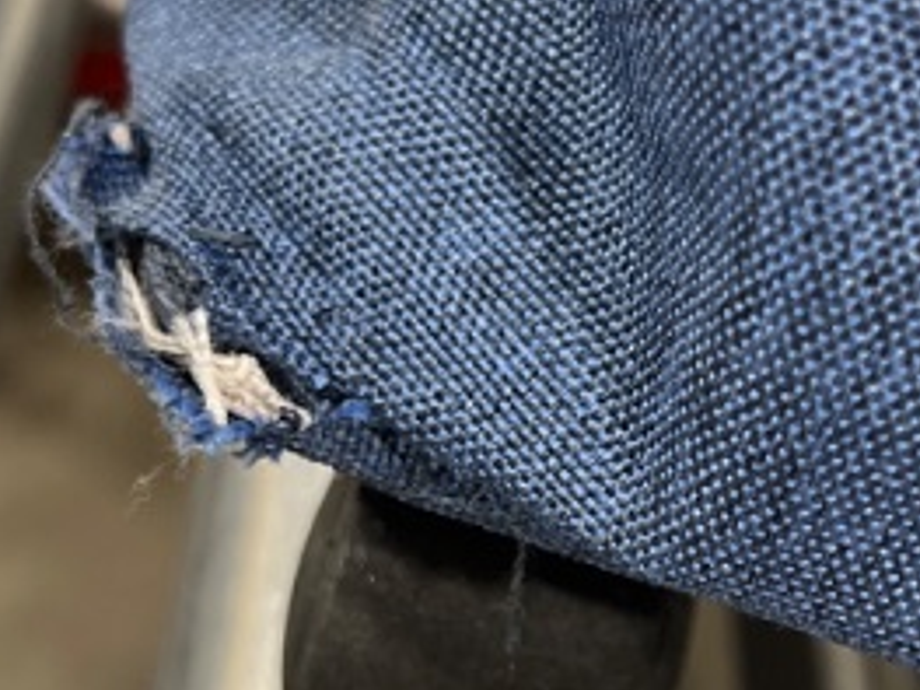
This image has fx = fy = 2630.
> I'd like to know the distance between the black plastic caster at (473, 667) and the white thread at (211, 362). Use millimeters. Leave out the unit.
43
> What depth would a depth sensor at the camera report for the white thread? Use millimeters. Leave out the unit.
203
